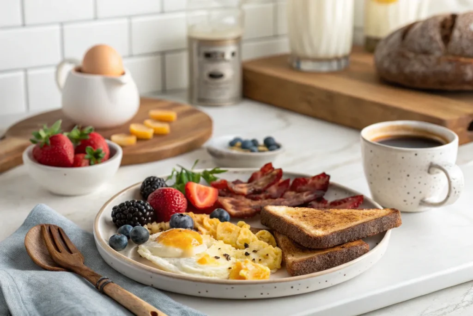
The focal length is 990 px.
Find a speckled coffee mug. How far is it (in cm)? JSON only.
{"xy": [411, 166], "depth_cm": 102.3}
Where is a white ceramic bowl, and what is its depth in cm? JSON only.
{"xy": [73, 174], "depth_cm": 107.8}
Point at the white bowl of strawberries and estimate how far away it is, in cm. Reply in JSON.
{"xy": [71, 160], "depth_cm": 108.3}
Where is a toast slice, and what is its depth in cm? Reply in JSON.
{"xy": [328, 223], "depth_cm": 94.1}
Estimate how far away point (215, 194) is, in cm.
104.2
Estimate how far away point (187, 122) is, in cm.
132.5
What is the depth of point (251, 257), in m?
0.915
